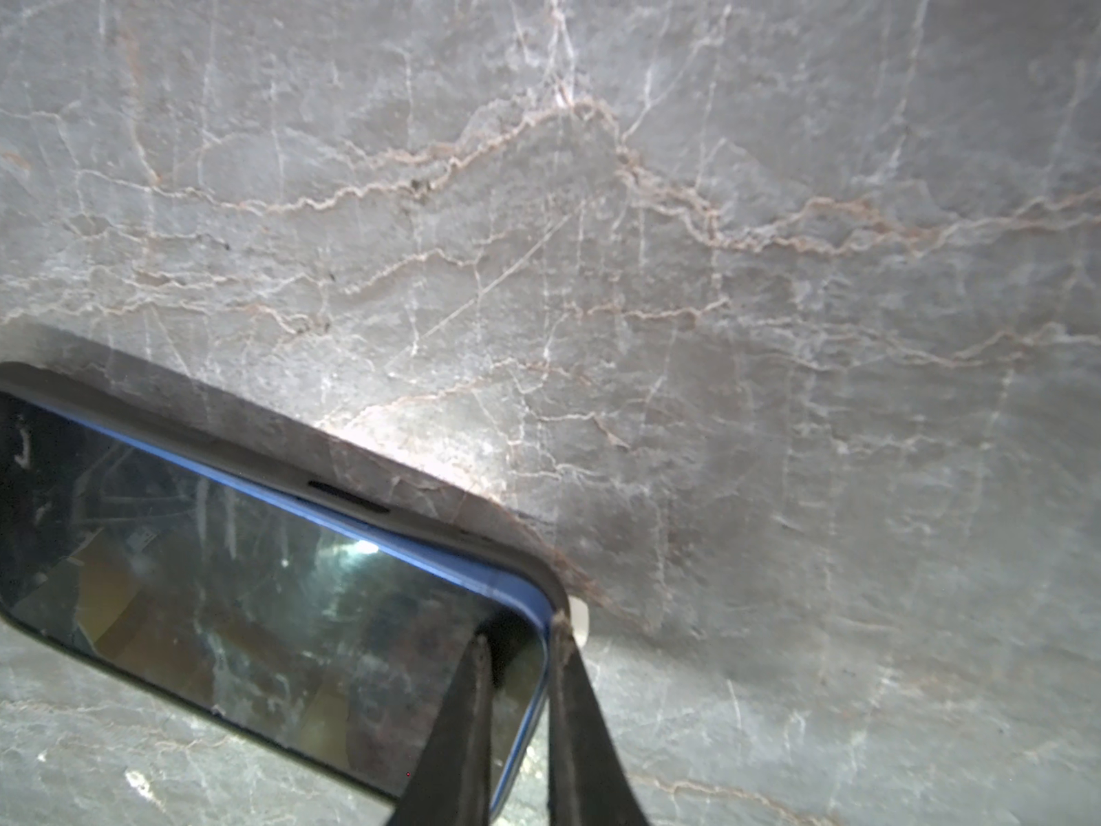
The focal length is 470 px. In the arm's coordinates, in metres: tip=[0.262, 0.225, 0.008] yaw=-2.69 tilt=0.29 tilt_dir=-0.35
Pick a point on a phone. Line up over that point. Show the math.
Phone: at (294, 606)
Where the gripper would land: (512, 657)
Gap right in the image ~ -0.051 m
Gap up in the image ~ 0.003 m
Image right, in the arm's axes = (cos(yaw), sin(yaw)) = (cos(-2.69), sin(-2.69)) = (-0.900, -0.436)
Image up, in the arm's axes = (-sin(yaw), cos(yaw)) = (0.436, -0.900)
Move = gap right * image right + gap up * image up = -0.051 * (-0.900, -0.436) + 0.003 * (0.436, -0.900) = (0.047, 0.020) m
New position = tip + move = (0.262, 0.225) + (0.047, 0.020) = (0.309, 0.245) m
Length of the move = sqrt(0.047**2 + 0.020**2) = 0.051 m
Lined up before the move (within 0.02 m)? 0.051 >= 0.02, so no
